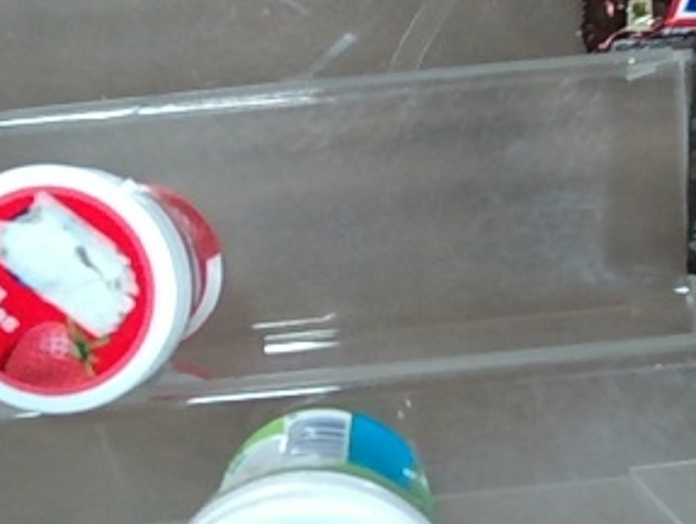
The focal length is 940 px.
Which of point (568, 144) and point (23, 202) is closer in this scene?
point (23, 202)

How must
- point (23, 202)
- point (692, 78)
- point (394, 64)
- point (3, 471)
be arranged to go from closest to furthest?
point (23, 202) < point (3, 471) < point (692, 78) < point (394, 64)

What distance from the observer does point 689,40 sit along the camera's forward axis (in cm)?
33.1

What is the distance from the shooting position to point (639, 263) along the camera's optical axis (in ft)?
0.952

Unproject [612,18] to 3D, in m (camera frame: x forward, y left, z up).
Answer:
(0.331, -0.094, 0.086)

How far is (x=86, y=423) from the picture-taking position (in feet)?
0.740

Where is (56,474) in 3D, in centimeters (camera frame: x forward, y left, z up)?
(22.7, 7.0, -5.2)

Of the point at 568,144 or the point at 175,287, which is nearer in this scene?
the point at 175,287

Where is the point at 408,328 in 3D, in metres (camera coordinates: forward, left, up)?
(0.295, -0.019, -0.021)

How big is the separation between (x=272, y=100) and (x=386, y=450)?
5.00 inches

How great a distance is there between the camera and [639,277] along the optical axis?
291mm

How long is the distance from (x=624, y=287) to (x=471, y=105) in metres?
0.074

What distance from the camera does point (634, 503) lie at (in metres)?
0.228

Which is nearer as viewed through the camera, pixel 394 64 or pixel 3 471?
pixel 3 471

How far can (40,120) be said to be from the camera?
289 millimetres

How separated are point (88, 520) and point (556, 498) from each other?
0.115m

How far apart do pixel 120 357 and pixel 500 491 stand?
0.097m

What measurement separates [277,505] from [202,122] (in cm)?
16.8

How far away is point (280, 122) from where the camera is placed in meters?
0.288

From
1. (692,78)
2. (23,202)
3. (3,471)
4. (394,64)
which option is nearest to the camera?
(23,202)

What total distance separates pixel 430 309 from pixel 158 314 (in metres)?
0.114

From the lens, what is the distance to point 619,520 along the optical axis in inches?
8.99

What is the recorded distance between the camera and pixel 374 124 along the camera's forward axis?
28.8 centimetres
